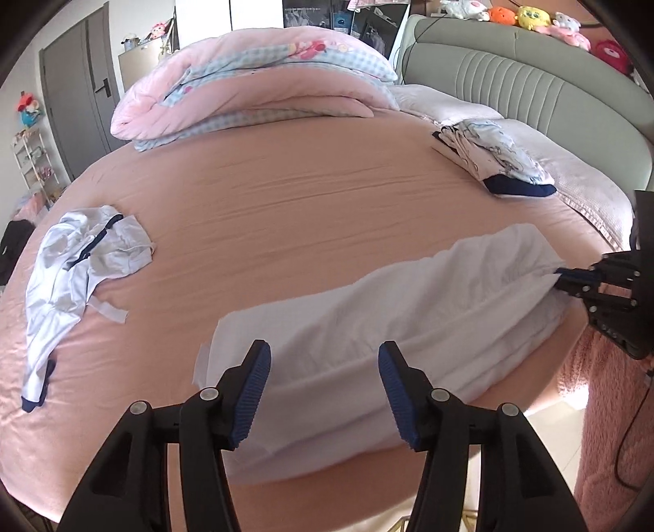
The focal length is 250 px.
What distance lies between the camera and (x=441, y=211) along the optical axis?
328 mm

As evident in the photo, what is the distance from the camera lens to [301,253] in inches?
10.79

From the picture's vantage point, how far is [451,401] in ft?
0.226

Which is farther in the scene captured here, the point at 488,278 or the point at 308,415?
the point at 488,278

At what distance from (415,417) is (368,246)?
0.753 ft

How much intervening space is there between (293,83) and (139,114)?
46.0cm

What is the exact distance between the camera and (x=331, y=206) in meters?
0.334

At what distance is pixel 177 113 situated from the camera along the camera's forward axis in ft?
1.705

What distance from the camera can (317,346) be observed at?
0.174 metres

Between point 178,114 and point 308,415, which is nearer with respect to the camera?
point 308,415

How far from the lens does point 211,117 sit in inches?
24.16

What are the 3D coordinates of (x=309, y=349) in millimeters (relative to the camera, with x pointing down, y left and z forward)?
(49, 10, 171)

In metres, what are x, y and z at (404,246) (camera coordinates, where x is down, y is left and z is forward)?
(-0.038, -0.094, 0.279)

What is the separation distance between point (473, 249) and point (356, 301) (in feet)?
0.464

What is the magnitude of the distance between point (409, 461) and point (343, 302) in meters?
0.135

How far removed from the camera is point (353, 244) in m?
0.282

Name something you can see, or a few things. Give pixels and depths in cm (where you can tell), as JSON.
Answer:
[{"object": "fuzzy pink cloth", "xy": [604, 409]}, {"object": "rolled pink quilt", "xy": [254, 82], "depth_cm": 52.7}, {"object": "folded white garment", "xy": [368, 310], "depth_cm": 19.5}, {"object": "pink bed", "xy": [307, 196], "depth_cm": 35.3}, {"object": "grey headboard", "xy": [510, 73]}]
